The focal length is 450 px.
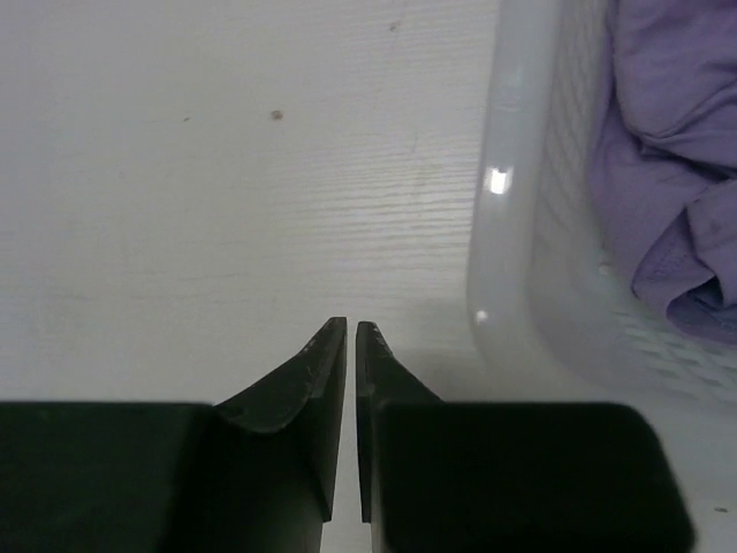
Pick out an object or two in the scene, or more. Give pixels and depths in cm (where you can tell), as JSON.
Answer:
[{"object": "lavender t-shirt", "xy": [674, 160], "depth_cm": 16.9}, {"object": "white mesh basket", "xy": [507, 242]}, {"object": "white counter", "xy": [230, 173], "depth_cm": 24.5}]

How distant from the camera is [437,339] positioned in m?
0.211

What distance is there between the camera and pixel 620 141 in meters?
0.179

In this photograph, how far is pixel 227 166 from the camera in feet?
0.805

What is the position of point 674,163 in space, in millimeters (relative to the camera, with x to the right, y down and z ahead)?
(115, -45, 168)

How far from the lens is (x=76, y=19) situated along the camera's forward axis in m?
0.278

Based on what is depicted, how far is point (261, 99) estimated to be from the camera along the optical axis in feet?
0.790

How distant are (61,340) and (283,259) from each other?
0.517ft

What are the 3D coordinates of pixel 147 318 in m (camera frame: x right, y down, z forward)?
(-0.127, 0.020, 0.257)

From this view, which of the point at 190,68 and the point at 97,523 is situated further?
the point at 190,68

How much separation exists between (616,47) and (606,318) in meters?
0.106

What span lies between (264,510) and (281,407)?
0.067ft

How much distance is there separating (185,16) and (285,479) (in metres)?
0.280

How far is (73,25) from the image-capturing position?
27.9 centimetres

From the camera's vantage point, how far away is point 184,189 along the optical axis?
25.3 centimetres

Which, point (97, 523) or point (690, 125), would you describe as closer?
point (97, 523)

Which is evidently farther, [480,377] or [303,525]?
[480,377]

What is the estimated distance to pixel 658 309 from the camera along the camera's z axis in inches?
6.46
